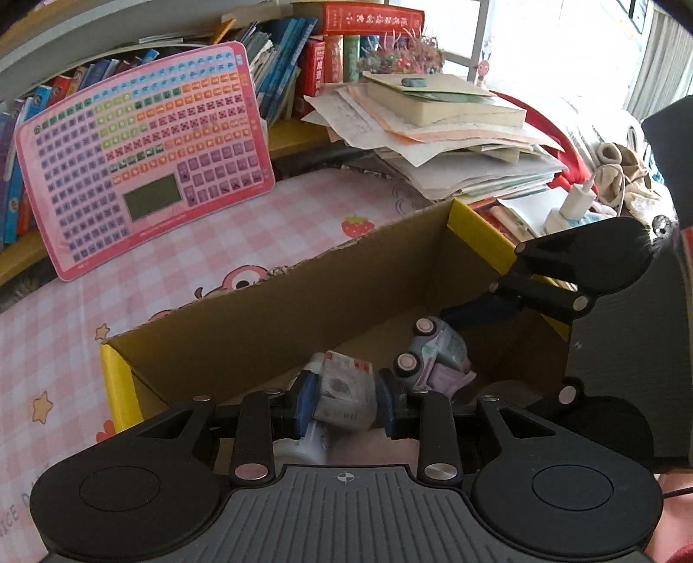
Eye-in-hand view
The spot at pixel (419,134) and the spot at pixel (318,283): which is further from the camera? spot at pixel (419,134)
How far away from the viewer does the spot at pixel (431,259) sit? Measure in centimeters. Digits only. 24.0
Estimate the distance from the camera to the spot at pixel (142,106). Measure in centimeters. Digits only. 26.9
Is it more than 30 cm from the camera to the spot at pixel (157,327)? nope
Nearer to camera: the spot at pixel (486,414), or the spot at pixel (500,334)? spot at pixel (486,414)
